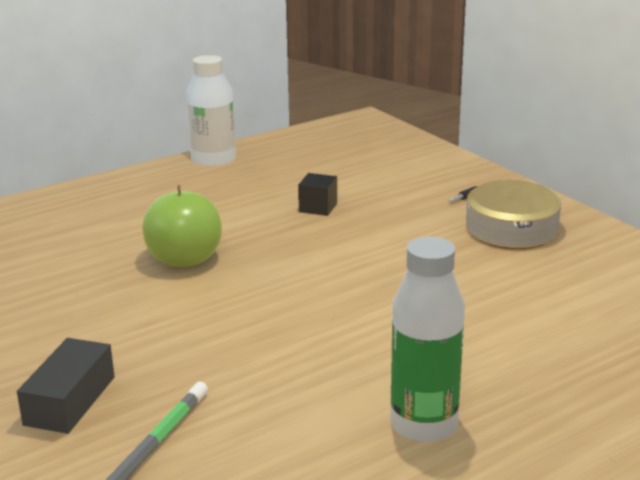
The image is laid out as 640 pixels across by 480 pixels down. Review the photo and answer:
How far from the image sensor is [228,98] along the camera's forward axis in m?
1.093

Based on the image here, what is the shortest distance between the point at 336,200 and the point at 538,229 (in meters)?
0.205

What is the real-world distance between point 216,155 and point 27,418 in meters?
0.466

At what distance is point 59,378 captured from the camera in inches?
27.89

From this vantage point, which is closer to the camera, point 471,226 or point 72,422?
point 72,422

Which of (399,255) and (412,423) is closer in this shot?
(412,423)

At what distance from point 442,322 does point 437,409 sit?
66 millimetres

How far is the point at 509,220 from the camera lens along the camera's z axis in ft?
3.005

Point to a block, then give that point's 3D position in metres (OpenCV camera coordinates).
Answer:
(66, 385), at (-0.171, 0.098, 0.701)

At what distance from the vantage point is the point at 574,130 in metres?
1.218

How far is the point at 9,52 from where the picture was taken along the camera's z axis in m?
1.216

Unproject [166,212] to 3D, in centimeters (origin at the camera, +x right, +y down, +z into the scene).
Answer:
(-13.0, -2.3, 87.6)

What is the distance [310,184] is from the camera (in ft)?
3.257

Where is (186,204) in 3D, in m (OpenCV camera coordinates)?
(-0.113, -0.030, 0.881)

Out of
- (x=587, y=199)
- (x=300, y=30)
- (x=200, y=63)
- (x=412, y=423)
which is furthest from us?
(x=300, y=30)

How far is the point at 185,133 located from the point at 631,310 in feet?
2.399

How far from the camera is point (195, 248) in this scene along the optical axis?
880 millimetres

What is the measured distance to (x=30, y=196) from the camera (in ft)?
3.444
